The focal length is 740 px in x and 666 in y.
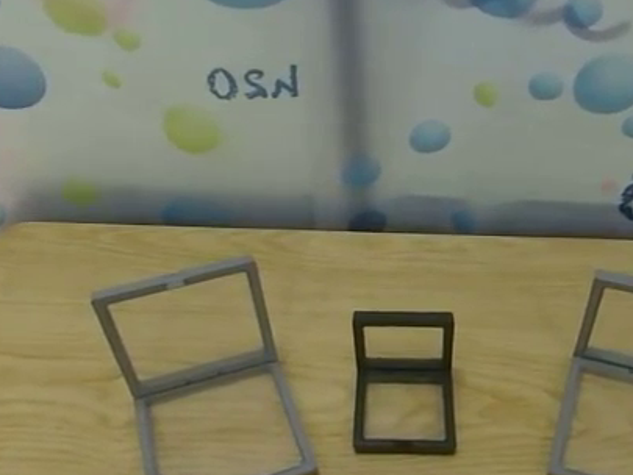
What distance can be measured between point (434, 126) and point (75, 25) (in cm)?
31.5

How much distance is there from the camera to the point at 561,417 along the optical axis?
1.682 feet

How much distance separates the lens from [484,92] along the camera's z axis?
616mm

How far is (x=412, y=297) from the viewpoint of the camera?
60.4 centimetres

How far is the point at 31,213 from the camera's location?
739mm

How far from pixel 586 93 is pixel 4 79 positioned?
49.5 centimetres

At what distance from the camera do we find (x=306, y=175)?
692 mm

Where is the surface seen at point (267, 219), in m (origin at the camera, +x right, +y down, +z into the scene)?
(-0.048, -0.021, 0.739)

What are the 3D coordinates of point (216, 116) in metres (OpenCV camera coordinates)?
(-0.087, -0.119, 0.652)

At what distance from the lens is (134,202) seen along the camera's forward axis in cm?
74.5

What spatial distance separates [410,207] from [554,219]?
0.451ft

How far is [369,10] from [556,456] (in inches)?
15.16

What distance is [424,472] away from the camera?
0.494 metres

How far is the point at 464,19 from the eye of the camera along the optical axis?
581mm

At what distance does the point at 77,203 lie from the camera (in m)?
0.745

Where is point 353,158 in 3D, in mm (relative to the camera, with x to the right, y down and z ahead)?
(34, -81, 673)
